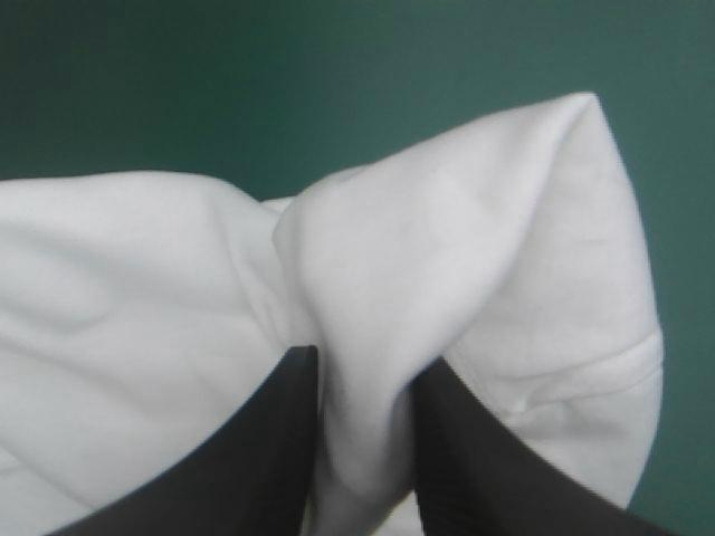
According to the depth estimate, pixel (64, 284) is 16.7 centimeters from the camera.
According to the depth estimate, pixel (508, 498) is 6.7 centimeters from the camera.
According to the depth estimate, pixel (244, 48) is 21.8 centimeters from the camera.
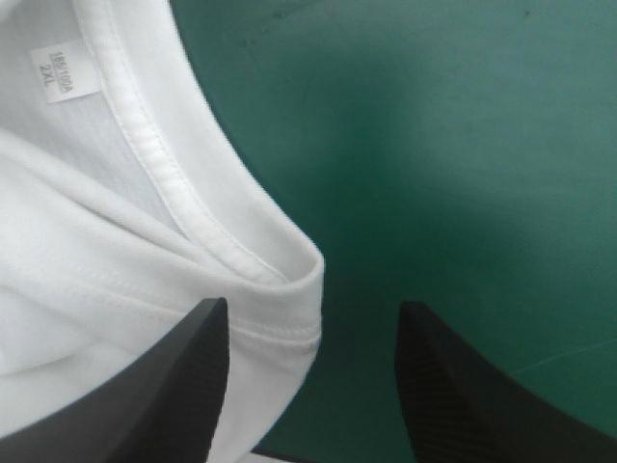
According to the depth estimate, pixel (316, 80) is 13.0 centimeters from the camera.
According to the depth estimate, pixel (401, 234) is 13.8 centimeters from the camera.
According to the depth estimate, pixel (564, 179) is 13.0 centimeters from the camera.
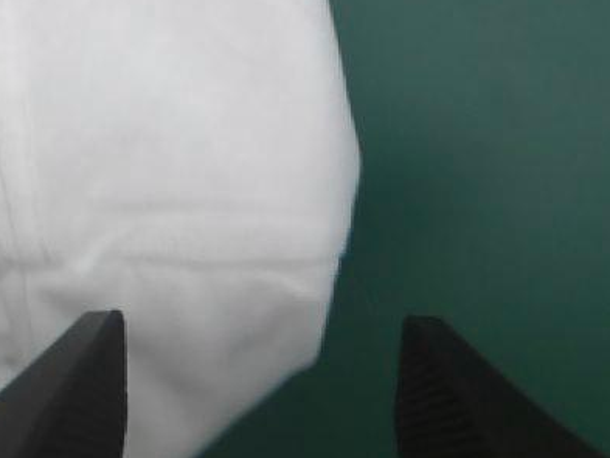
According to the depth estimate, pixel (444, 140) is 18.5 centimeters from the camera.
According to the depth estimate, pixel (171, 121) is 13.8 centimeters from the camera.
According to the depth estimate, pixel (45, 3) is 13.3 centimeters from the camera.
